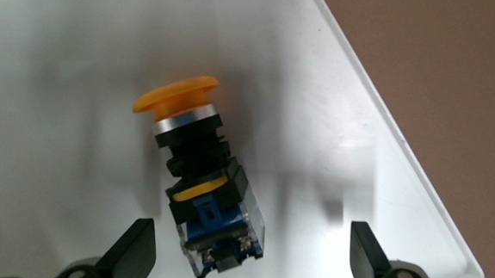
Tell me how to nudge the arm so it's aiming right at the button located at (200, 176). Measure in centimetres.
2.1 left and 3.6 up
